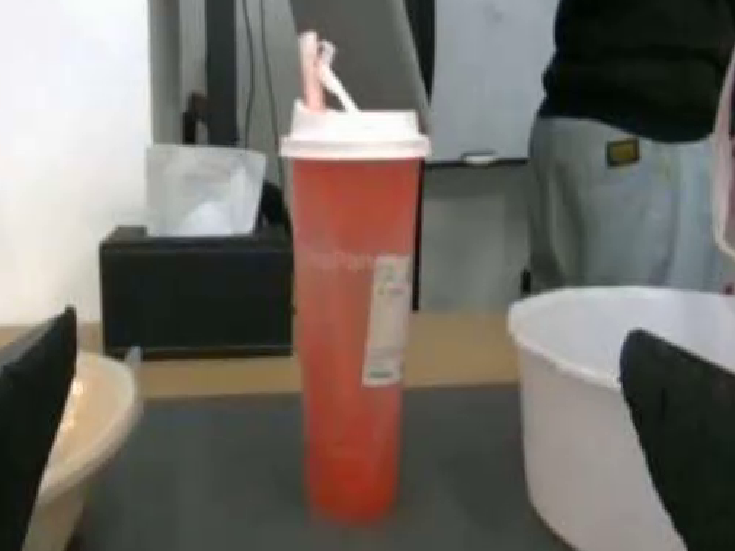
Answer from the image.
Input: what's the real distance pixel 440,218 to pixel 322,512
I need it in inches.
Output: 104.3
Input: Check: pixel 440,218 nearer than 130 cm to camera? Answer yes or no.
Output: No
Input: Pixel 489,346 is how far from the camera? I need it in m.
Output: 0.795
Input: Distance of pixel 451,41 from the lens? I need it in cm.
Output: 289.4
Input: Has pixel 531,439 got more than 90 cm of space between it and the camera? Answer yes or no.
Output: No
